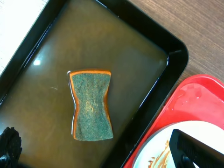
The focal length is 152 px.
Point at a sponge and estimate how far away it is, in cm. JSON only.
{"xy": [91, 105], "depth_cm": 19.3}
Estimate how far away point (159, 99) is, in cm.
20.6
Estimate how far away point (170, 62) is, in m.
0.226
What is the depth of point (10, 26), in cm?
20.7
